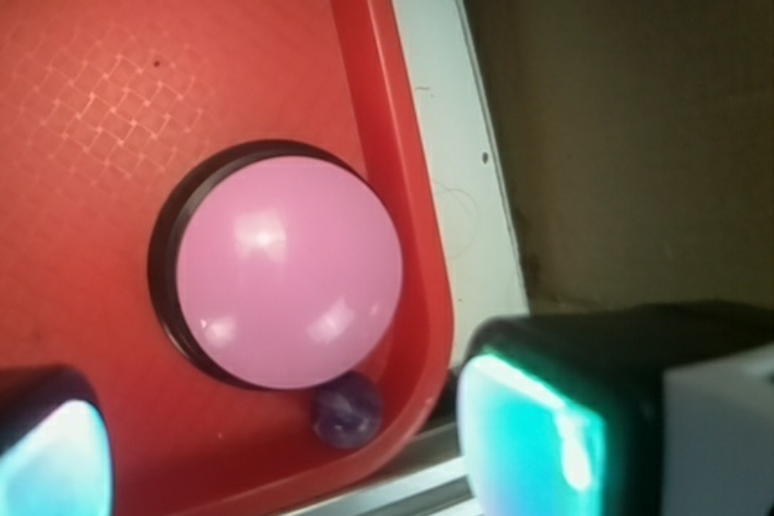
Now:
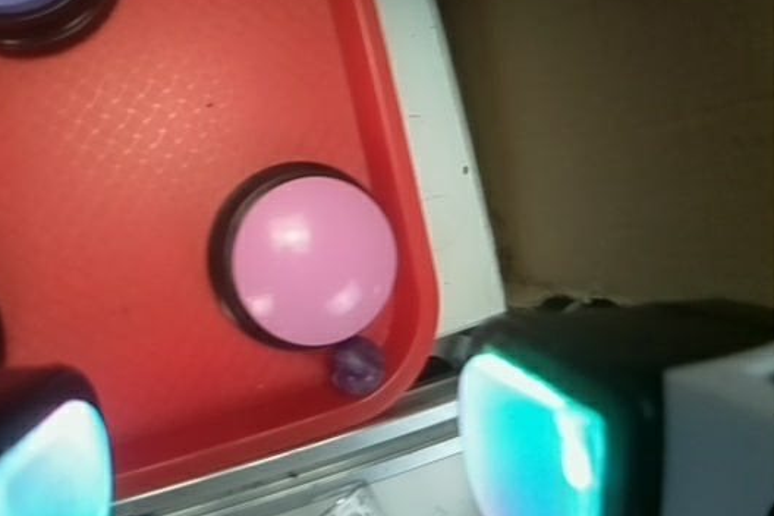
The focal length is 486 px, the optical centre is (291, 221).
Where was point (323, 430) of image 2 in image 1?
[302, 495]
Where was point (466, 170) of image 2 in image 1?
[486, 158]
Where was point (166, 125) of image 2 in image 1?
[97, 88]
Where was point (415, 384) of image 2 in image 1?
[421, 429]
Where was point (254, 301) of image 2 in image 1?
[209, 325]
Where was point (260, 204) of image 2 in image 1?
[217, 193]
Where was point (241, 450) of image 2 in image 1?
out of view
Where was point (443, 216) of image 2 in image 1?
[457, 215]
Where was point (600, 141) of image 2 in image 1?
[668, 118]
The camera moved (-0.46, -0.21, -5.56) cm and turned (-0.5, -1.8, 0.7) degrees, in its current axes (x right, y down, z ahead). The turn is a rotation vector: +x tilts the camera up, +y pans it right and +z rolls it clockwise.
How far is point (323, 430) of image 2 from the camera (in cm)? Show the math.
Match in image 1: (302, 495)
Lens distortion: small
Without the rotation = (302, 495) rotated by (0.5, 1.8, -0.7) degrees = (321, 490)
Disparity in y = 490 - 430 = 60 px
Pixels from centre = 490 - 221 = 269 px
Depth = (focal length * move down - pixels from centre * move ahead) / disparity = (486 * (-0.21) - 269 * (-5.56)) / 60 = (-102.06 - (-1495.64)) / 60 = 1393.58 / 60 = 23.2 cm
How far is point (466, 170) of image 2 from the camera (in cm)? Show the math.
Match in image 1: (486, 158)
Lens distortion: small
Without the rotation = (486, 158) rotated by (0.5, 1.8, -0.7) degrees = (503, 150)
Disparity in x = 503 - 466 = 37 px
Pixels from centre = 503 - 291 = 212 px
Depth = (focal length * move right - pixels from centre * move ahead) / disparity = (486 * (-0.46) - 212 * (-5.56)) / 37 = (-223.56 - (-1178.72)) / 37 = 955.16 / 37 = 25.8 cm
